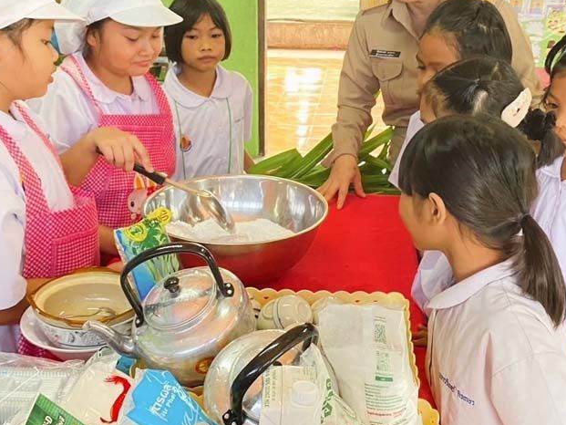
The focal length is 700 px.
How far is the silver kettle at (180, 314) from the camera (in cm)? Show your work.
Edge pixels: (133, 256), (243, 335)
True size ≈ 17.6 cm
Size in the image = √((243 - 133)² + (335 - 256)²) = 135 px
Distance = focal length × true size / size in the image = 700 × 17.6 / 135 = 91.3 cm
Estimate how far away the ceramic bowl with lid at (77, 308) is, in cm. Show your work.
Edge pixels: (25, 313), (133, 313)
True size ≈ 17.3 cm
Size in the image = 133 - 25 = 108 px
Distance = focal length × true size / size in the image = 700 × 17.3 / 108 = 112.1 cm
